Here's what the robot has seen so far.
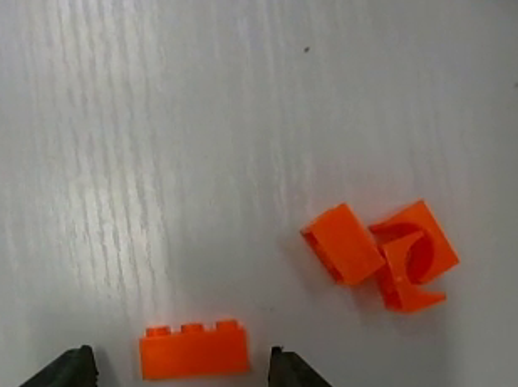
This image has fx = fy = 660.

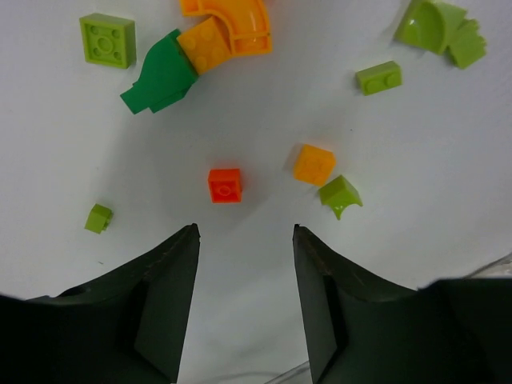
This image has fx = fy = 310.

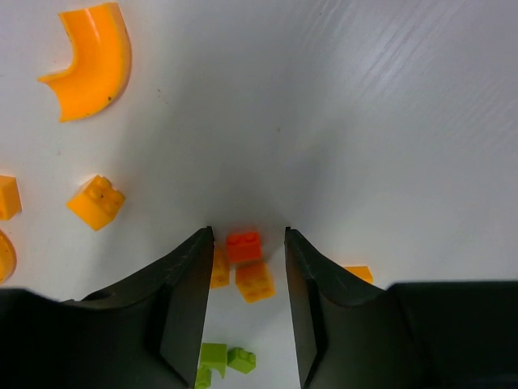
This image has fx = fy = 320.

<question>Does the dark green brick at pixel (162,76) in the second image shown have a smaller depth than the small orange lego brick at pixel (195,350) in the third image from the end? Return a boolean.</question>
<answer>True</answer>
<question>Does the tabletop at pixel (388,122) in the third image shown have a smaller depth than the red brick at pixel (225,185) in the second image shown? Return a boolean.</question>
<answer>True</answer>
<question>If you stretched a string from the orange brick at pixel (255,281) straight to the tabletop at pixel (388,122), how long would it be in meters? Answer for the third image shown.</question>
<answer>0.10 m.</answer>
